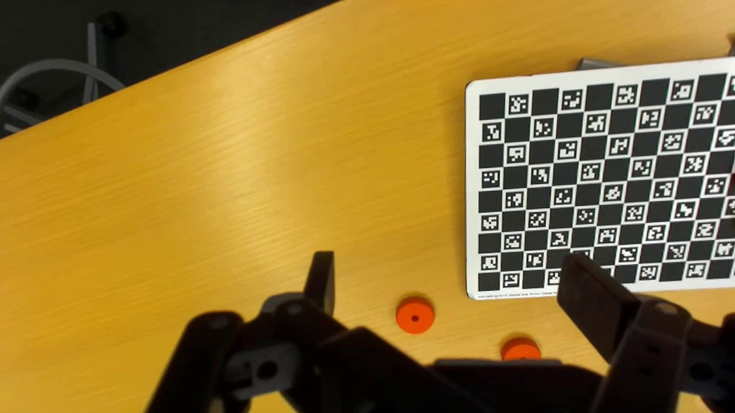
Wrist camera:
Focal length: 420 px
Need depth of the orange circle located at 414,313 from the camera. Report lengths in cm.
roughly 40.1 centimetres

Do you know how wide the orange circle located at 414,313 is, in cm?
roughly 3.7 centimetres

